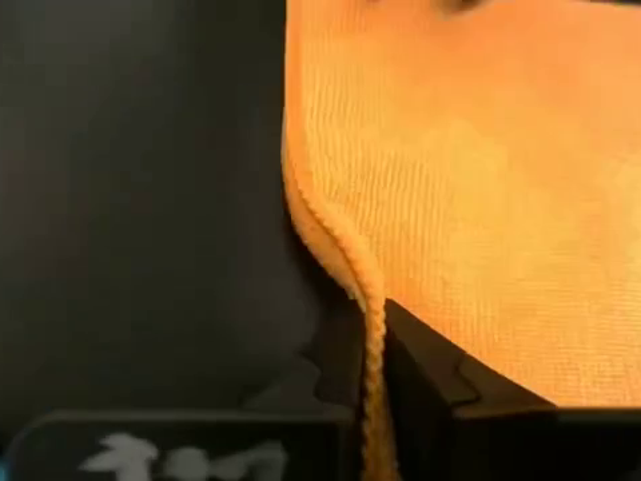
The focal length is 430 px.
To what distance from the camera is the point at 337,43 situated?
0.143 metres

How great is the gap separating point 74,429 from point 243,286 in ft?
0.281

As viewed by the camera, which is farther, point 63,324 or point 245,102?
point 245,102

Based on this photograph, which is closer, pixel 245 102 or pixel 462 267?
pixel 462 267

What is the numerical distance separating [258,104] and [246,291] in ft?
0.208

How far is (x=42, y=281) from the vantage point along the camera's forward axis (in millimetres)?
116

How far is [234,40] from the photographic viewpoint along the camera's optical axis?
6.01 inches

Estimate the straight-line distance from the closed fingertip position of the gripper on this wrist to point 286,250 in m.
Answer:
0.032

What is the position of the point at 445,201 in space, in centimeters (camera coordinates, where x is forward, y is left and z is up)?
(12.8, -3.7, 1.2)

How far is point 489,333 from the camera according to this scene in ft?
0.384

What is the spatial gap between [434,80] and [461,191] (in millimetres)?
40

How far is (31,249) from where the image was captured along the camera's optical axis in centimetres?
11.9

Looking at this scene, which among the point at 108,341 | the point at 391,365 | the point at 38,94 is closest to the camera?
the point at 391,365

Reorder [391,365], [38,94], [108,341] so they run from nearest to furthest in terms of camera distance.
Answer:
[391,365], [108,341], [38,94]

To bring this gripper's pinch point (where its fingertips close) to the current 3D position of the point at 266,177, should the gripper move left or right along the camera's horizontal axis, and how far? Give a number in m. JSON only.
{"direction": "left", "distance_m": 0.029}

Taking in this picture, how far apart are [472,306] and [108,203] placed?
10.8 cm

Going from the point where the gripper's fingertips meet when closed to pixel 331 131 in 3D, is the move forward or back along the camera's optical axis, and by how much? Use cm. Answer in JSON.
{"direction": "forward", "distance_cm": 2.3}

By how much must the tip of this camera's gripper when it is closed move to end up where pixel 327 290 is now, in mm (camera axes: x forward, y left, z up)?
(13, 10, 5)

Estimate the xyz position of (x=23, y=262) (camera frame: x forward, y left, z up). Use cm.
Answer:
(11.8, 8.1, -0.6)

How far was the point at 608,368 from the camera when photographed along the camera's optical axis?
117 mm

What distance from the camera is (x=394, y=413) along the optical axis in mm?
85

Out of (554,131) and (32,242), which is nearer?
(32,242)

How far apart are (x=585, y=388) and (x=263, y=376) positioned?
86mm

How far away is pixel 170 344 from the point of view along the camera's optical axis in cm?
11.3

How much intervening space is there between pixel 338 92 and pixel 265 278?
0.206 ft

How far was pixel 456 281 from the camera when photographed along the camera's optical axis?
121 mm

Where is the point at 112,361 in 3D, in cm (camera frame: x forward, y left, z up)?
(11.1, 5.3, -3.1)
